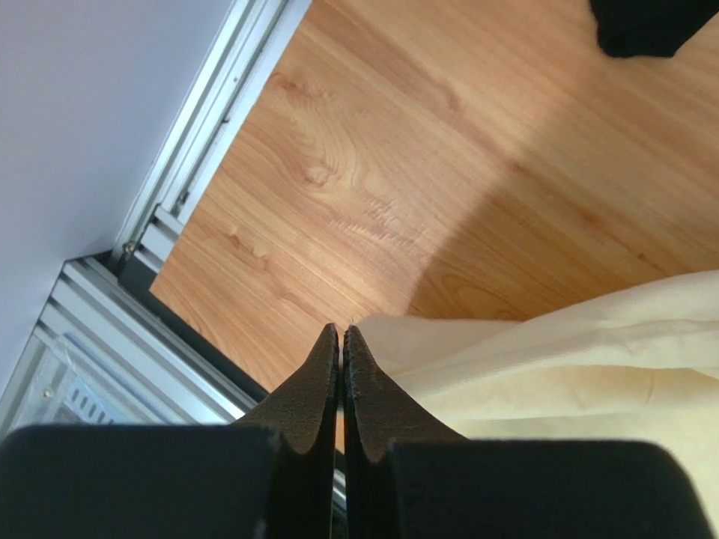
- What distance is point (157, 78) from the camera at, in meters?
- 0.359 meters
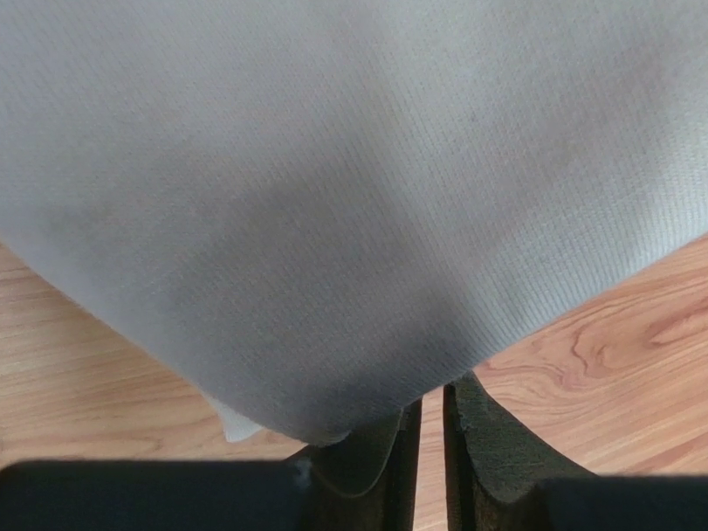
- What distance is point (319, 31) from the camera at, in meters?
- 0.113 meters
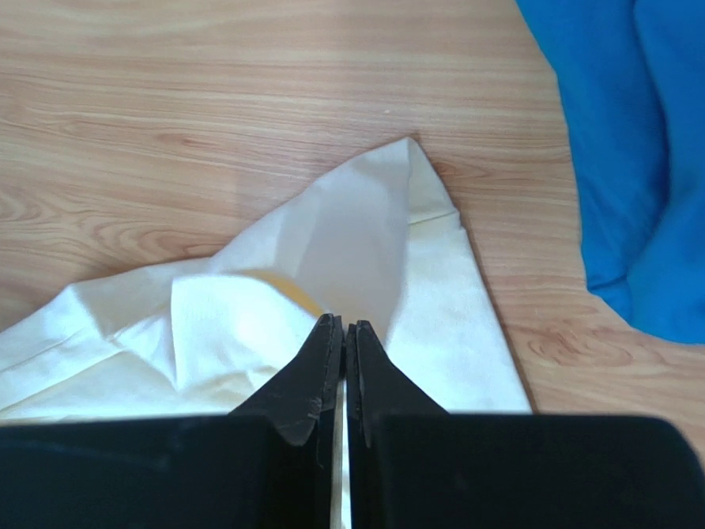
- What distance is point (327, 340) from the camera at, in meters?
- 0.123 meters
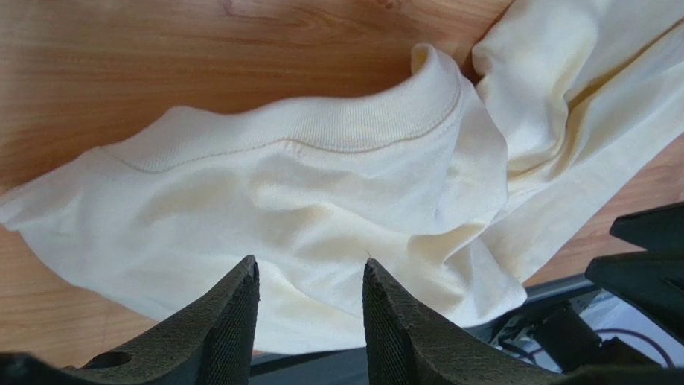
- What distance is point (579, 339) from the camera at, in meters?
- 0.593 meters
